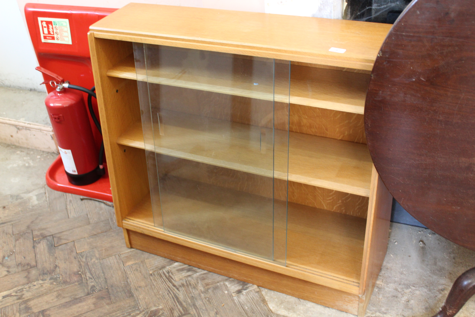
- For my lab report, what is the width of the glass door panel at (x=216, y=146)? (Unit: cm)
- approx. 46.2 cm
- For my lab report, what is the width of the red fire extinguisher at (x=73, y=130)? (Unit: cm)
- approx. 17.4 cm
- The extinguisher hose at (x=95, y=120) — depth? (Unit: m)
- approx. 2.618 m
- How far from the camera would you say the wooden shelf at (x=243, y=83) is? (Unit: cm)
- approx. 196.4 cm
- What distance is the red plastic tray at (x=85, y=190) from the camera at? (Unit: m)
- approx. 2.707 m
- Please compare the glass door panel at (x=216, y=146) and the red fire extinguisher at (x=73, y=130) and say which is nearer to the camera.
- the glass door panel
